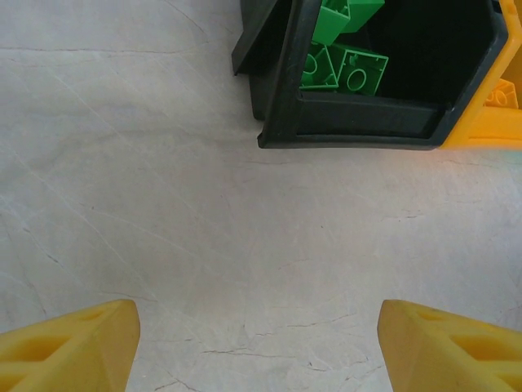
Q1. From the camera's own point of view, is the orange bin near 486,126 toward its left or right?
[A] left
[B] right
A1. B

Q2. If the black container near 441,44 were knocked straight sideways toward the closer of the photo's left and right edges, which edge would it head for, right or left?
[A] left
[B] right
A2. B

